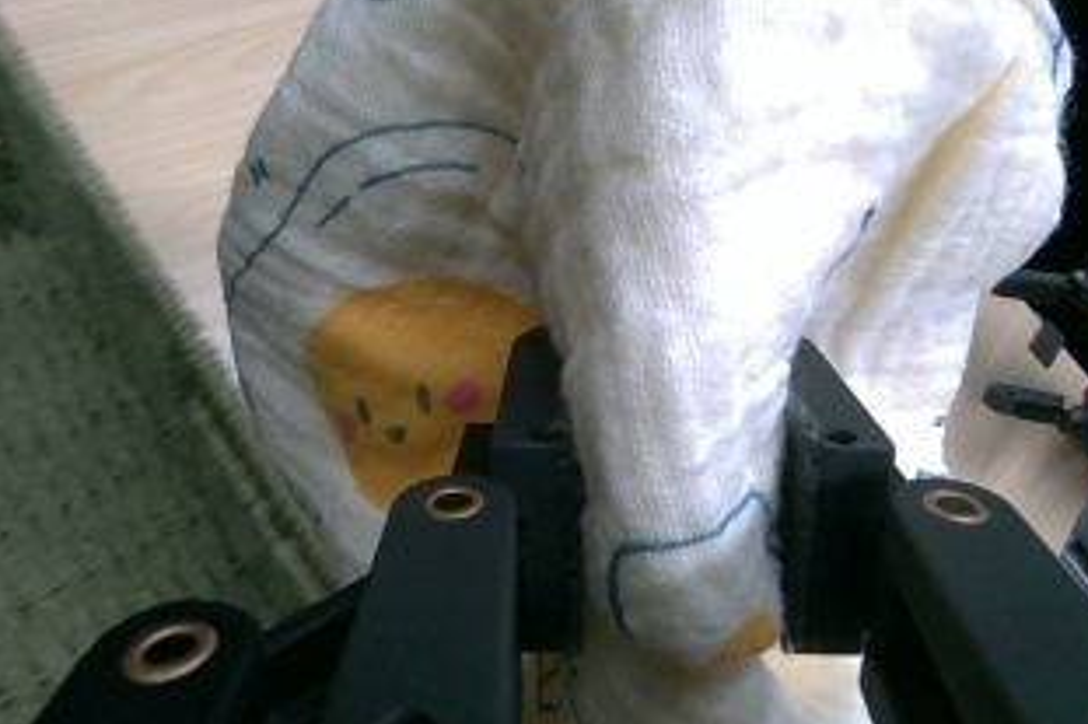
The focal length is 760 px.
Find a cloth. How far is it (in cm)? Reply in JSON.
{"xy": [669, 134], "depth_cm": 7.4}
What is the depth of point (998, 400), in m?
0.452
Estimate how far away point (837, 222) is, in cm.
8.3
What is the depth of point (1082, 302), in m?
0.476
